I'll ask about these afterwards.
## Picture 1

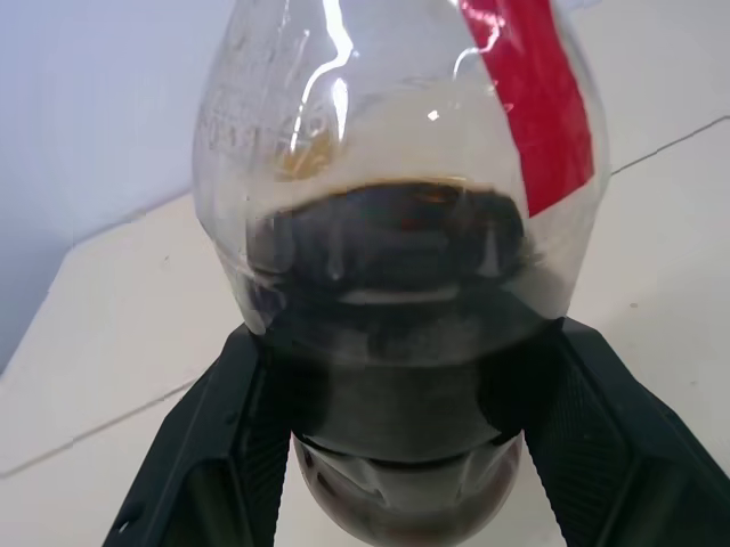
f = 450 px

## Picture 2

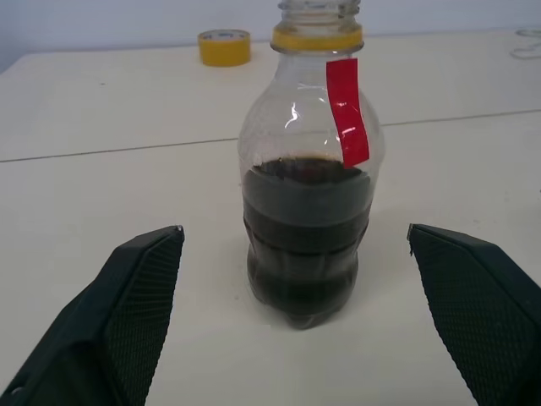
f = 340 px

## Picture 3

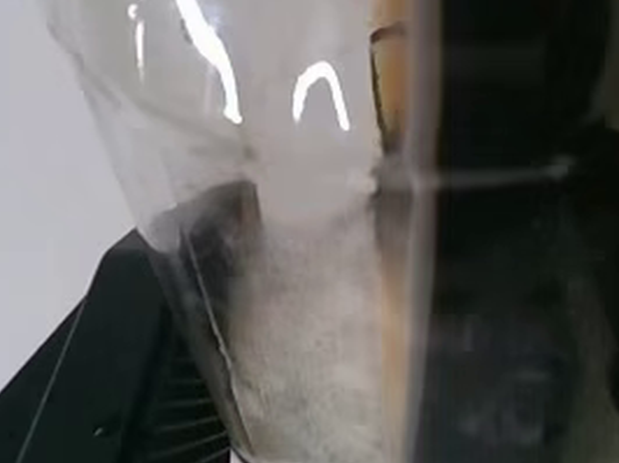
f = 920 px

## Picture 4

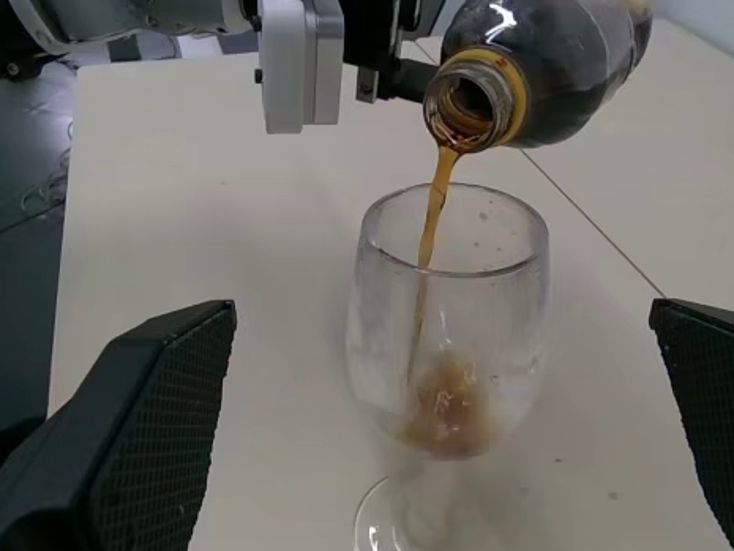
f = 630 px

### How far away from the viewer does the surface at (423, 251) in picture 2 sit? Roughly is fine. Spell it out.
Nine centimetres

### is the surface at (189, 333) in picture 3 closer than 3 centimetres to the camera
No

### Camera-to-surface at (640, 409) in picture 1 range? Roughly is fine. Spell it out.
Six centimetres

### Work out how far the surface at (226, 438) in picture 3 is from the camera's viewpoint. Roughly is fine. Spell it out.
Eight centimetres

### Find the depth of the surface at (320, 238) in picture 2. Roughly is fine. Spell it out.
Fourteen centimetres

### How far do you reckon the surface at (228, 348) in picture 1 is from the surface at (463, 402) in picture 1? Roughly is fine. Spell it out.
Four centimetres

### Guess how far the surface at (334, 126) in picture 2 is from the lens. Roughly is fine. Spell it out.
Thirteen centimetres

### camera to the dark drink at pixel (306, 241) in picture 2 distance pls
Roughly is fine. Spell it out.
Fourteen centimetres

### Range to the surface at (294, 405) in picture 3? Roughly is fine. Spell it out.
Eight centimetres

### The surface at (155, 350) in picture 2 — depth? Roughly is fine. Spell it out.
Eight centimetres

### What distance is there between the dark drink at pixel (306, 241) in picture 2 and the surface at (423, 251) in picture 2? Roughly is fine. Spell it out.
Six centimetres

